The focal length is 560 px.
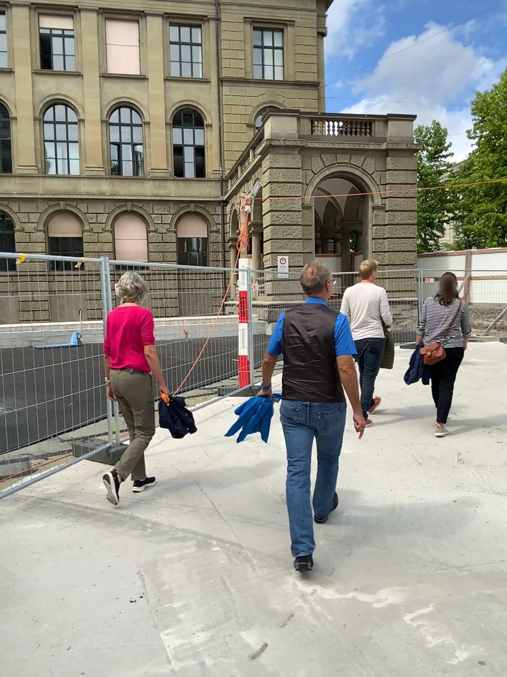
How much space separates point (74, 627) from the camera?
2.70 m

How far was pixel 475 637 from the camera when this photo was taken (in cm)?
245

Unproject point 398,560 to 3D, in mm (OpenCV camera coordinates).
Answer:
(811, 1260, 3162)

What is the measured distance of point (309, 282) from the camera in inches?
128

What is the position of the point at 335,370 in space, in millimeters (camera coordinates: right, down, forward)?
(460, 192, 3199)

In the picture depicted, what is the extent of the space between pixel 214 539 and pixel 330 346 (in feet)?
4.77

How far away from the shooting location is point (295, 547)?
306cm

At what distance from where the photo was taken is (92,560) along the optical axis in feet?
11.0

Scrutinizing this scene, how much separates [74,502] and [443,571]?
278cm

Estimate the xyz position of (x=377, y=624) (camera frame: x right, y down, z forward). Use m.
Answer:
(0.57, 1.32, 2.59)

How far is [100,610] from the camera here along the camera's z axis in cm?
282

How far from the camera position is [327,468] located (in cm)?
364

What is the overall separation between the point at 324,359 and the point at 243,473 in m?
1.99

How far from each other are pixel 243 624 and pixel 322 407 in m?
1.19

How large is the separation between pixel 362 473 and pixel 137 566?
2126 millimetres

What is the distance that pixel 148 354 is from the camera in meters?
4.38

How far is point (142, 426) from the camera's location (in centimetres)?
440
